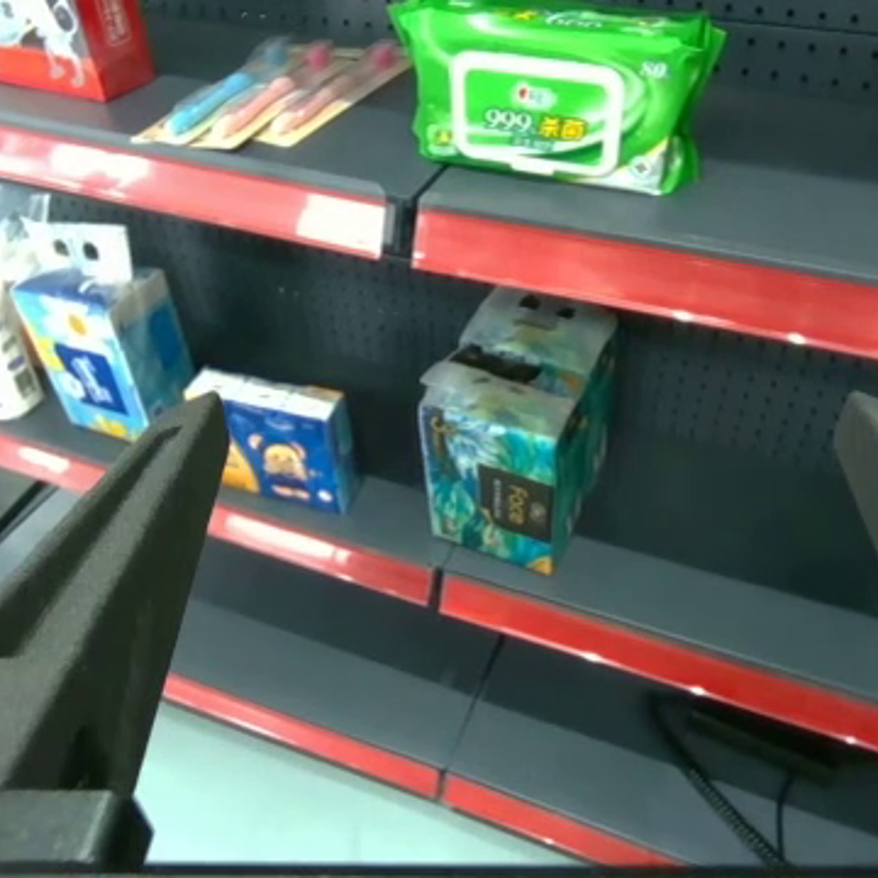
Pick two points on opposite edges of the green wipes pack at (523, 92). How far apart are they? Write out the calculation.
True size ≈ 18.0 cm
Opposite edges: (417, 84), (692, 105)
Size in pixels = √((692 − 417)² + (105 − 84)²) = 276 px
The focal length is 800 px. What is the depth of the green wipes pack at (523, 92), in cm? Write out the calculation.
Distance from the camera = focal length × true size ÷ size in pixels = 800 × 18.0 ÷ 276 = 52.2 cm
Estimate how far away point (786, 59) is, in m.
0.648
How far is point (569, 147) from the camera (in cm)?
52.8
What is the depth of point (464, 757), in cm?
99.8
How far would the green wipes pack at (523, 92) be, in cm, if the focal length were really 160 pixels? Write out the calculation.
Distance from the camera = focal length × true size ÷ size in pixels = 160 × 18.0 ÷ 276 = 10.4 cm
